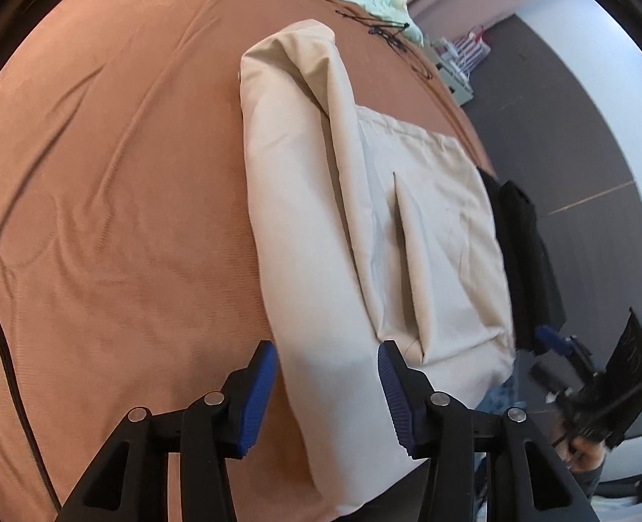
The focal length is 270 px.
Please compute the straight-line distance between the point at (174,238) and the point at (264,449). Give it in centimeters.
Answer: About 14.2 centimeters apart.
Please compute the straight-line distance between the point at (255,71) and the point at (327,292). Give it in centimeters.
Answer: About 19.6 centimeters apart.
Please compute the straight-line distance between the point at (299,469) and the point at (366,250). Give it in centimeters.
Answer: About 15.5 centimeters apart.
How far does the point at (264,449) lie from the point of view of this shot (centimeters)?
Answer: Estimated at 13.6 centimeters.
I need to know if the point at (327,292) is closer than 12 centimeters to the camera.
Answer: no
